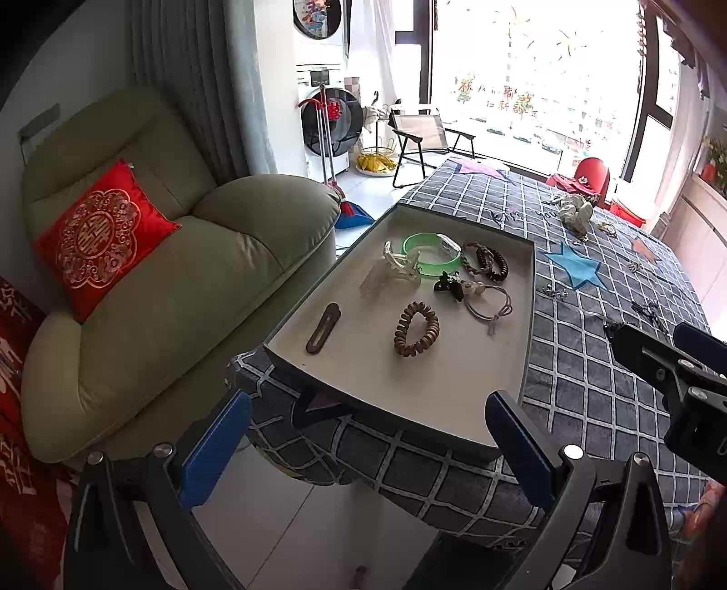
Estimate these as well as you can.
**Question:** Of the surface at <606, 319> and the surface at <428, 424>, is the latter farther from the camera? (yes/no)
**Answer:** No.

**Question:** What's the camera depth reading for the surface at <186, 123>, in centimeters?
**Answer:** 71.5

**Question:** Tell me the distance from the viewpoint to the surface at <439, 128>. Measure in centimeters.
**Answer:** 158.2

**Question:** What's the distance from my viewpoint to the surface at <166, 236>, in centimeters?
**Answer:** 61.5

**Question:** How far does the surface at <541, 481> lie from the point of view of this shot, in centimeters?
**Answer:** 6.1

